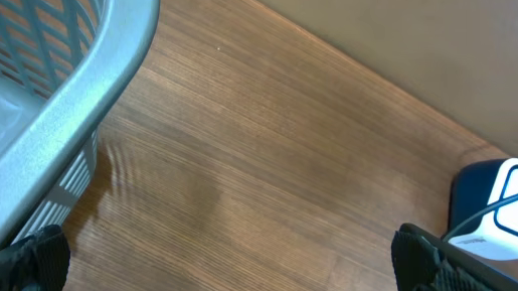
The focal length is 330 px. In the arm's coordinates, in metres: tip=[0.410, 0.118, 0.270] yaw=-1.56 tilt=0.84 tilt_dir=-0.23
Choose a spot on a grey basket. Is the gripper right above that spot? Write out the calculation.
Grey basket: pixel (77, 44)
Spot straight below the gripper: (164, 245)
Gap right in the image ≈ -0.078 m
Gap up in the image ≈ 0.122 m
Image right, in the arm's axes = (cos(yaw), sin(yaw)) = (cos(-1.56), sin(-1.56)) = (0.011, -1.000)
Image up, in the arm's axes = (-sin(yaw), cos(yaw)) = (1.000, 0.011)
Move = gap right * image right + gap up * image up = -0.078 * (0.011, -1.000) + 0.122 * (1.000, 0.011) = (0.121, 0.079) m
New position = tip + move = (0.410, 0.118) + (0.121, 0.079) = (0.531, 0.197) m
Distance to move = sqrt(0.121^2 + 0.079^2) = 0.145 m
Lined up (within 0.02 m)? 0.145 >= 0.02, so no
